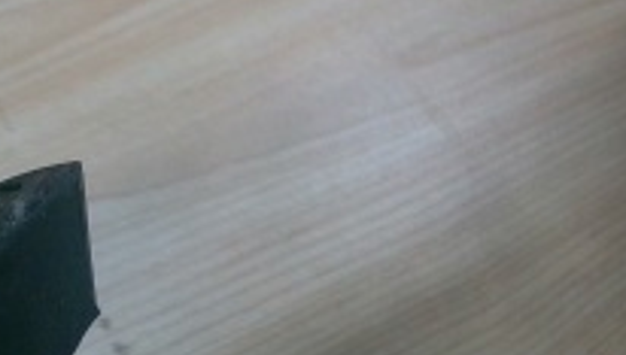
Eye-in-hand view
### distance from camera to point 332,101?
172 mm.

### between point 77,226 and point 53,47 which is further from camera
Point 53,47.

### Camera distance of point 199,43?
175 mm.

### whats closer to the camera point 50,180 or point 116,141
Point 50,180.

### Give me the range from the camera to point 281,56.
177 mm.

